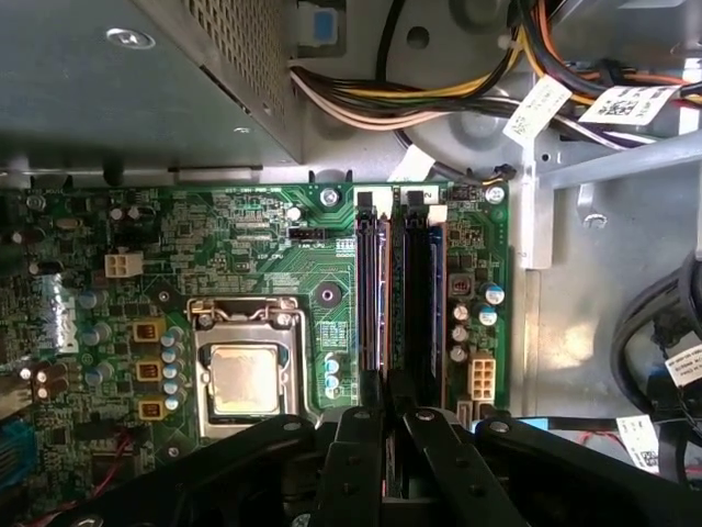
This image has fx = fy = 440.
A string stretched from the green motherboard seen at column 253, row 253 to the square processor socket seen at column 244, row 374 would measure 5.5 cm.
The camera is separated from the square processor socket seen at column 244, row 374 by 19.6 cm.
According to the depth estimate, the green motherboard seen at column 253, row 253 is 19.4 cm from the camera.
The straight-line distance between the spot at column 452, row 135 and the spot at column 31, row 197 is 19.2 cm.
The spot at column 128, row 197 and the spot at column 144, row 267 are 3.2 cm apart.
